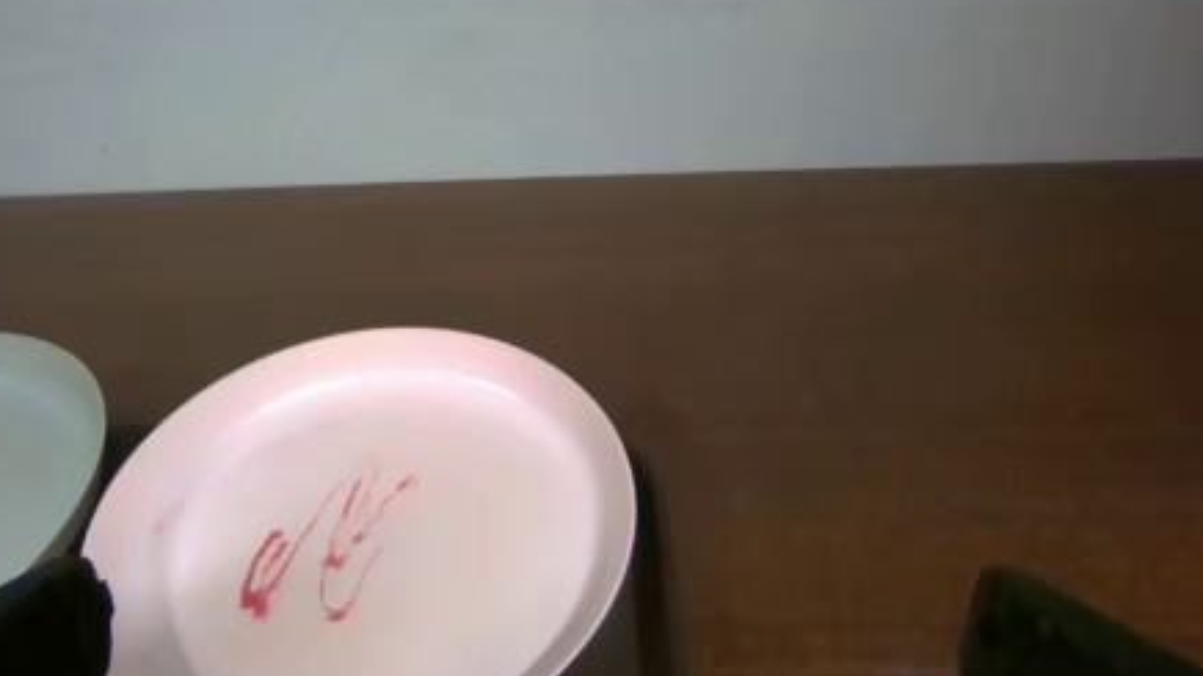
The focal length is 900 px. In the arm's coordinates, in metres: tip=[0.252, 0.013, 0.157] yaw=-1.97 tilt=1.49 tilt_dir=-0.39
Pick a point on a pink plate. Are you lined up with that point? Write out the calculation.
Pink plate: pixel (371, 544)
Where the gripper would land if it went straight down: below the image
Error right in the image ≈ -0.068 m
Error up in the image ≈ 0.166 m
Image right, in the arm's axes = (cos(yaw), sin(yaw)) = (cos(-1.97), sin(-1.97)) = (-0.389, -0.921)
Image up, in the arm's axes = (-sin(yaw), cos(yaw)) = (0.921, -0.389)
Move = error right × image right + error up × image up = -0.068 × (-0.389, -0.921) + 0.166 × (0.921, -0.389) = (0.179, -0.002) m
New position = tip + move = (0.252, 0.013) + (0.179, -0.002) = (0.431, 0.011) m
Distance to move = √(0.179² + (-0.002)²) = 0.179 m
Lined up (within 0.02 m)? 0.179 ≥ 0.02, so no
